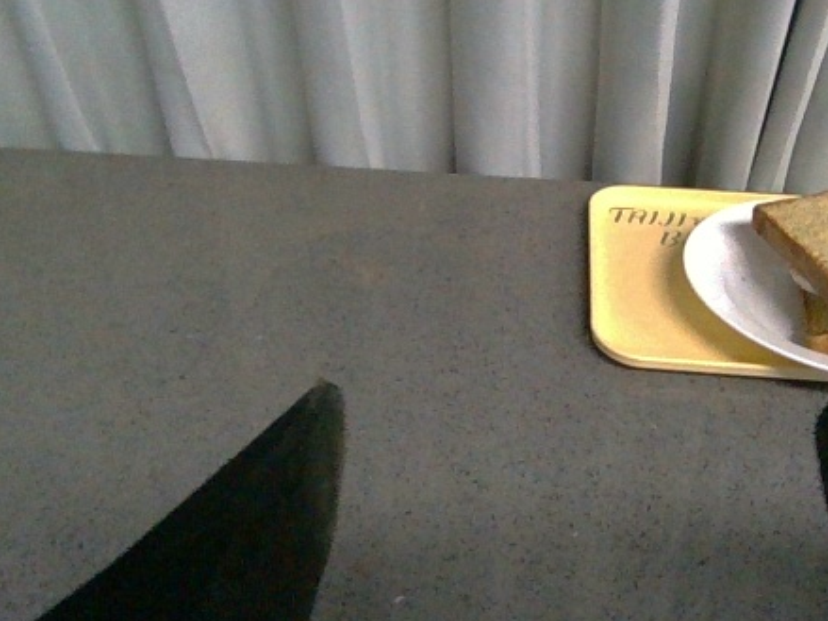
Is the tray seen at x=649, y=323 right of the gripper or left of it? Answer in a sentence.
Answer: Relative to the end effector, the tray seen at x=649, y=323 falls on the right.
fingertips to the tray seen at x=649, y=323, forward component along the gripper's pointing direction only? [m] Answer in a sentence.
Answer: Ignoring sideways offset, the tray seen at x=649, y=323 is ahead of the fingertips along the tool axis by 0.343 m.
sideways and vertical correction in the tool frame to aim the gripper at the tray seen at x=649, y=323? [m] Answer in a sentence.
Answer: To center the tray seen at x=649, y=323 on the tool axis, the gripper moves 0.088 m to the right and 0.231 m down.
